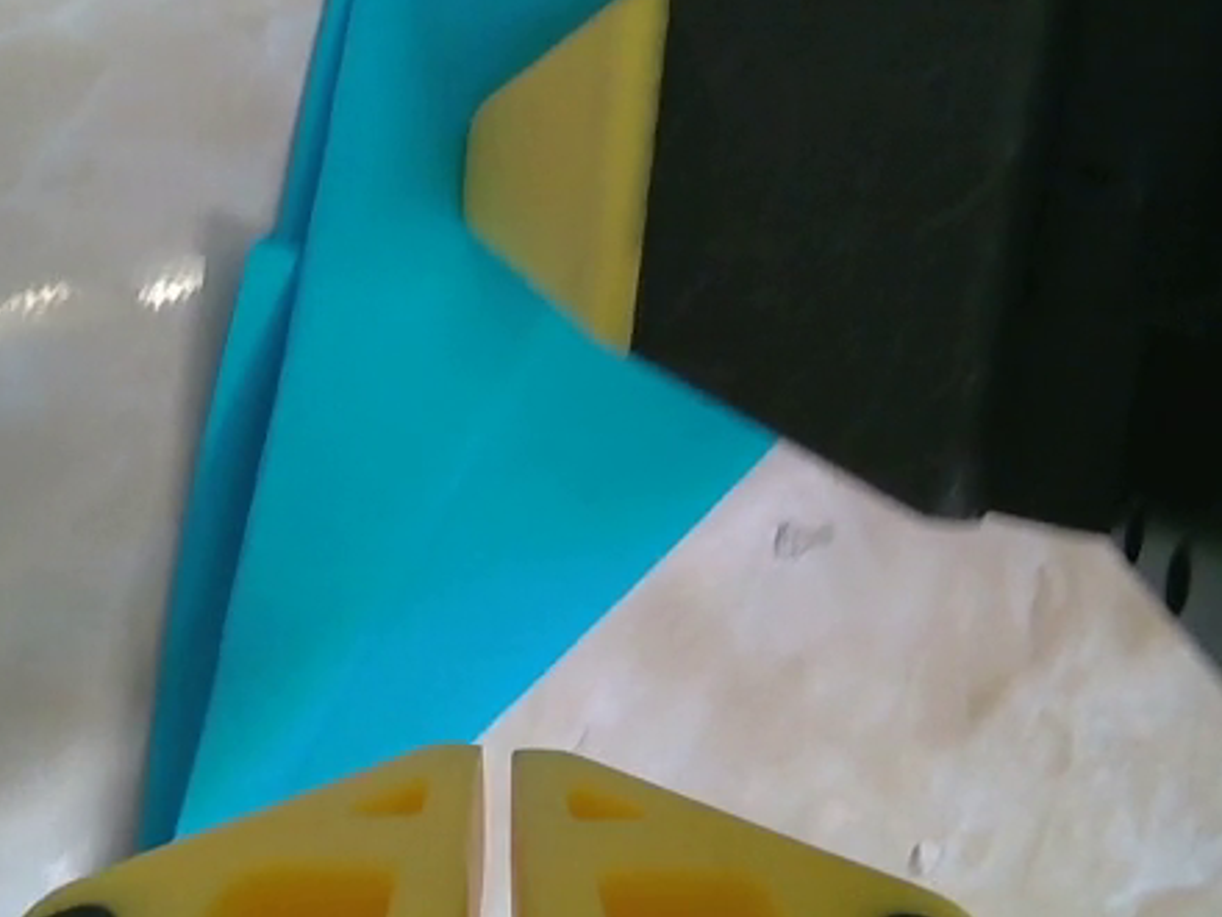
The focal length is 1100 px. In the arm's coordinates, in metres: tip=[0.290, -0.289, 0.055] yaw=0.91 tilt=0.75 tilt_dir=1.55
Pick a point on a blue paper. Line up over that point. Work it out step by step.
Blue paper: pixel (476, 473)
Going straight down, the gripper lands at: (291, 685)
Gap right in the picture ≈ 0.025 m
Gap up in the picture ≈ 0.023 m
Picture right, in the arm's axes = (cos(yaw), sin(yaw)) = (cos(0.91), sin(0.91)) = (0.614, 0.790)
Picture up, in the arm's axes = (-sin(yaw), cos(yaw)) = (-0.790, 0.614)
Move = gap right × picture right + gap up × picture up = 0.025 × (0.614, 0.790) + 0.023 × (-0.790, 0.614) = (-0.003, 0.034) m
Goal = tip + move = (0.290, -0.289) + (-0.003, 0.034) = (0.287, -0.255) m
Distance to move = √((-0.003)² + 0.034²) = 0.034 m
Lined up before the move (within 0.02 m)? 0.034 ≥ 0.02, so no
